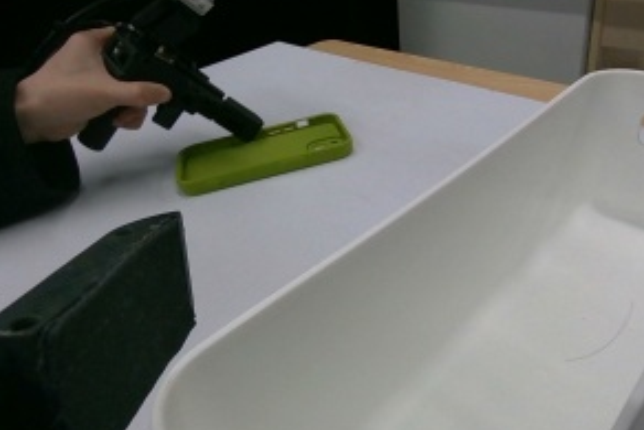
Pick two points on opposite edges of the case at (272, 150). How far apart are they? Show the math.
True size ≈ 15.2 cm
Edge pixels: (177, 175), (346, 132)
Size in the image = √((346 - 177)² + (175 - 132)²) = 174 px
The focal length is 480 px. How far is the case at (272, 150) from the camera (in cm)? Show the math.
Distance = focal length · true size / size in the image = 480 · 15.2 / 174 = 41.9 cm
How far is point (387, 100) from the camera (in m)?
0.514
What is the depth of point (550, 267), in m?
0.274
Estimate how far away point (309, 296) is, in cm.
15.7
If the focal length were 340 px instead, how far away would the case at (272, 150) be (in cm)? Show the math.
Distance = focal length · true size / size in the image = 340 · 15.2 / 174 = 29.7 cm
